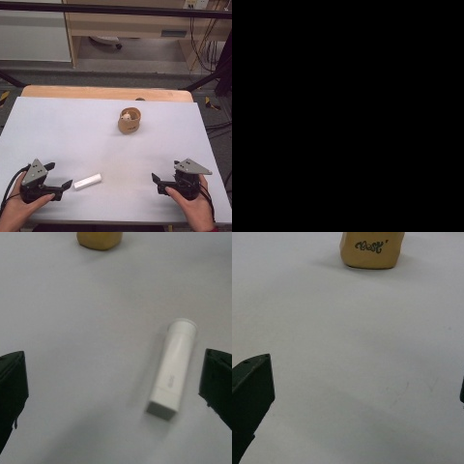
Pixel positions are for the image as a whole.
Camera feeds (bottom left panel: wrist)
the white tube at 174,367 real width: 2.0 cm.
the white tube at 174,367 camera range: 15.6 cm.
